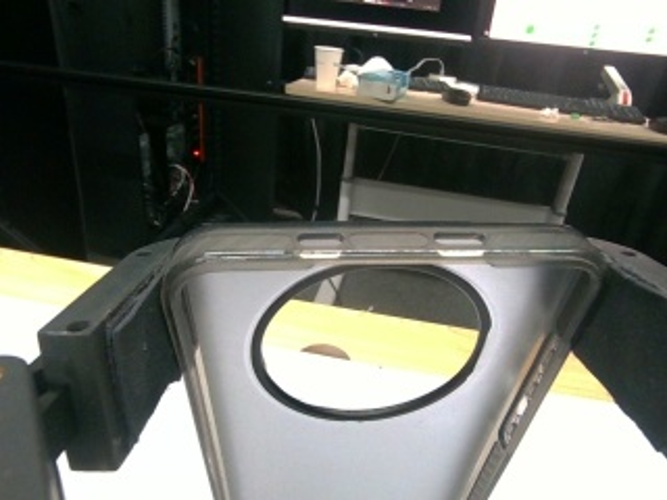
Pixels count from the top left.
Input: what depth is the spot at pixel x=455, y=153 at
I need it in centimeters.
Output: The spot at pixel x=455, y=153 appears at a camera distance of 166.0 centimeters.
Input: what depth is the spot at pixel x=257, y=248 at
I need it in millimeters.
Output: From where the picture was taken, the spot at pixel x=257, y=248 is about 75 millimeters away.
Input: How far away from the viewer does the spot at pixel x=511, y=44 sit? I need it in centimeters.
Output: The spot at pixel x=511, y=44 is at a depth of 134.9 centimeters.
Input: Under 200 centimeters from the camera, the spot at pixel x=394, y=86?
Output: Yes.
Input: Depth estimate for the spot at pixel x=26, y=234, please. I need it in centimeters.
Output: The depth of the spot at pixel x=26, y=234 is 147.0 centimeters.
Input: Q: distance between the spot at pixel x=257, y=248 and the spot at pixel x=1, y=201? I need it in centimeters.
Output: The spot at pixel x=1, y=201 lies at a distance from the spot at pixel x=257, y=248 of about 168.5 centimeters.
